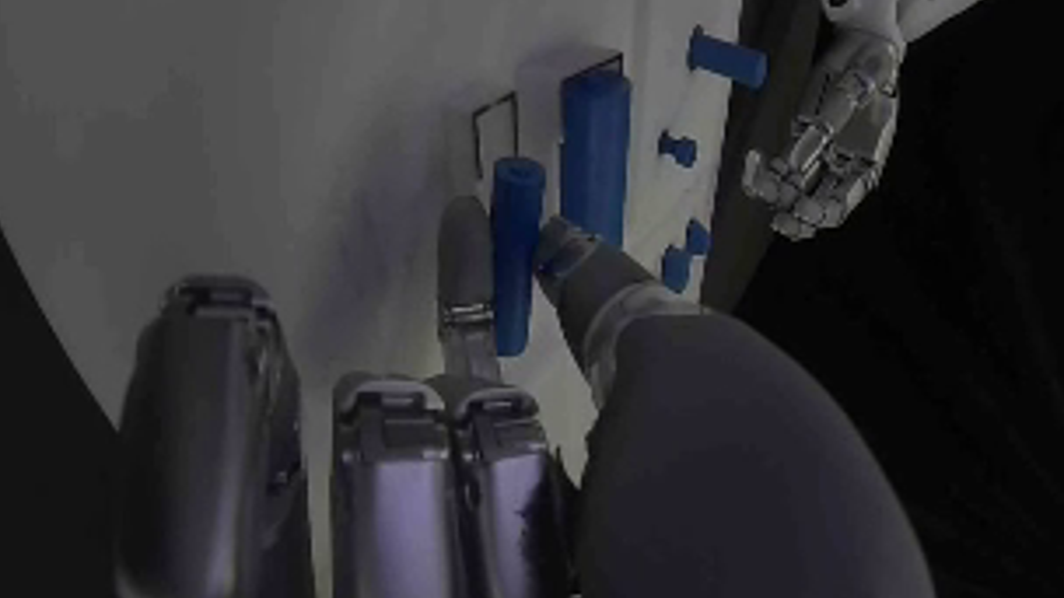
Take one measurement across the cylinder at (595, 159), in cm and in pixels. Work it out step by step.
Real size: about 2.6 cm
Endpoints: (561, 159), (628, 159)
Size in pixels = 628 - 561 = 67 px
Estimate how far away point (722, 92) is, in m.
0.351
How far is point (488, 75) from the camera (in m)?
0.156
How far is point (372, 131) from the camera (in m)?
0.128
